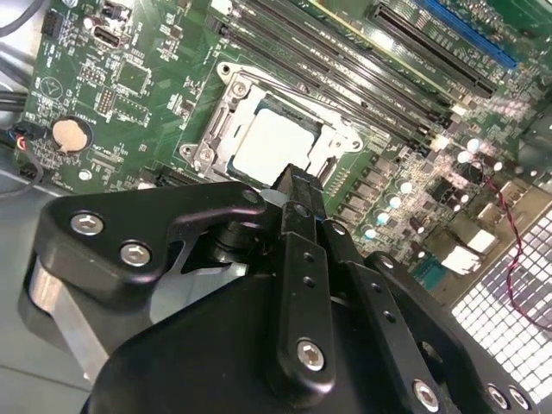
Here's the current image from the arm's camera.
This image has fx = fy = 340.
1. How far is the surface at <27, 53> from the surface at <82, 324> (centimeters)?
Approximately 21.4 cm
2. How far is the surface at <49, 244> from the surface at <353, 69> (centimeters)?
Approximately 18.6 cm
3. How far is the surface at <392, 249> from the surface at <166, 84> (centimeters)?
Approximately 19.9 cm
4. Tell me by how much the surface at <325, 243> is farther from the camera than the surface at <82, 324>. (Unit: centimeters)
Approximately 5.4 cm
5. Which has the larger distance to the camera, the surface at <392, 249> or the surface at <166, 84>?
The surface at <392, 249>
